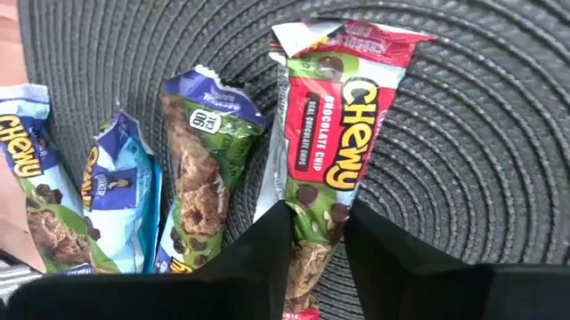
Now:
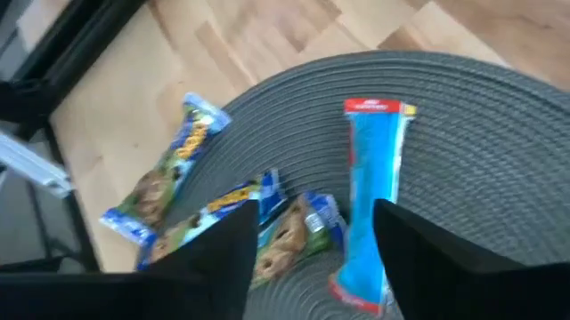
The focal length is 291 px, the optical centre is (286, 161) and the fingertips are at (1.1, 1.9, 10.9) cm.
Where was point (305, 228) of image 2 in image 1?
[198, 138]
